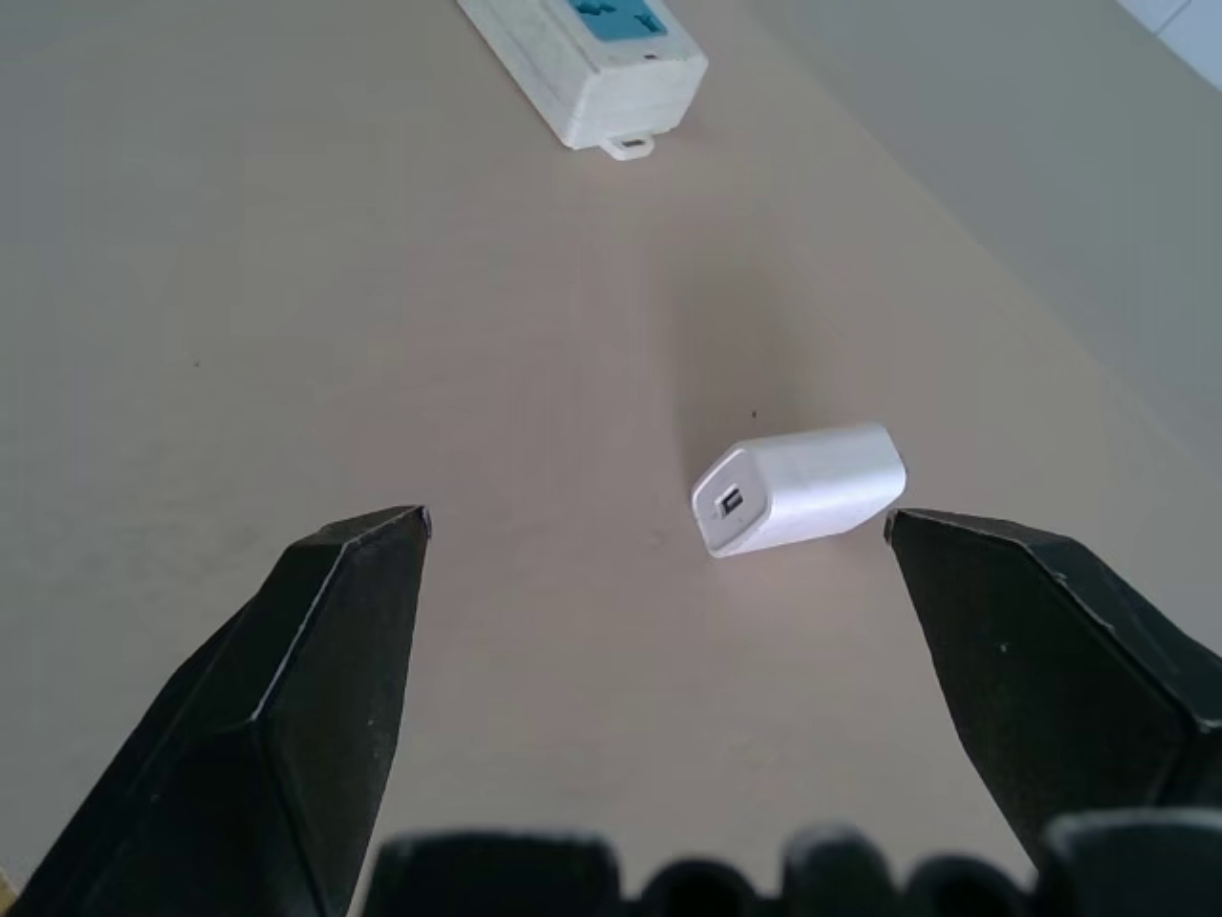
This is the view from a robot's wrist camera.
[request] Let me know the depth of the charger.
[reply] It's about 0.196 meters away.
[request] Tell me how long the charger is, end to end.
[reply] I'd put the charger at 0.061 meters.
